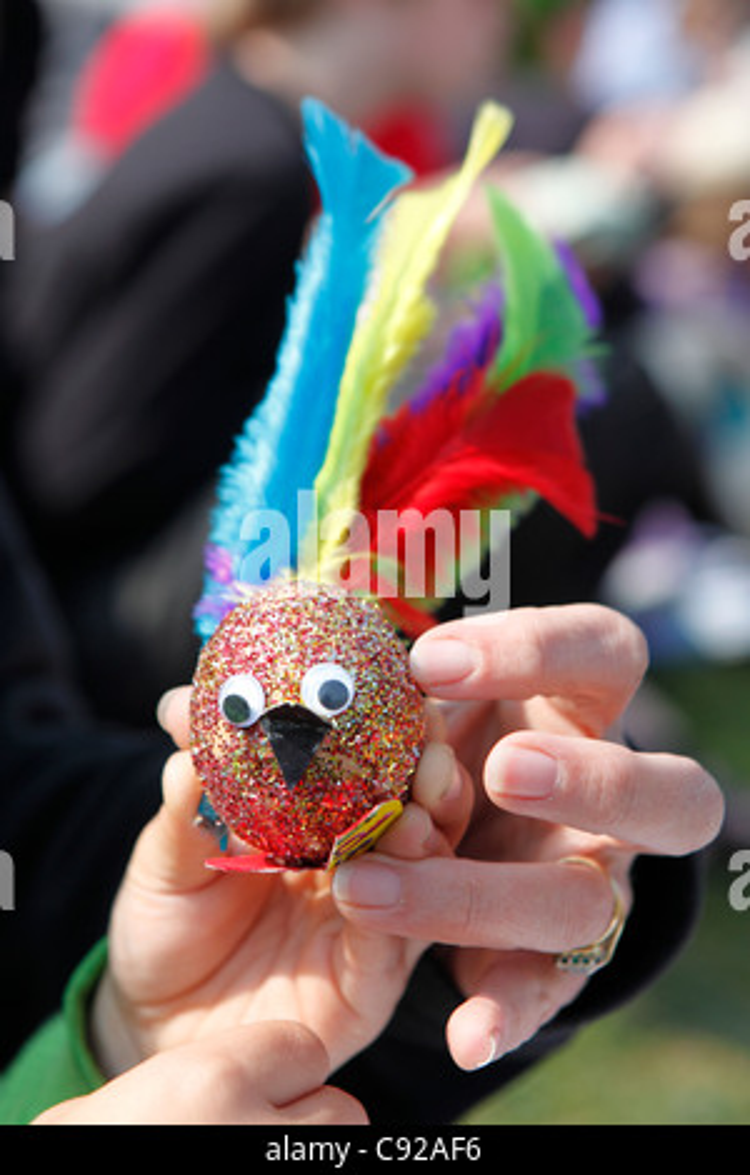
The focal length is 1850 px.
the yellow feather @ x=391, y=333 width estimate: 0.012 m
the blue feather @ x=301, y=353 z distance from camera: 0.368 m
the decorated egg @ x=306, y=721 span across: 0.043 m
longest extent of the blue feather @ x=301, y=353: 0.104 m
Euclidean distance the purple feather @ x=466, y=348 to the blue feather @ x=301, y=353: 0.038 m
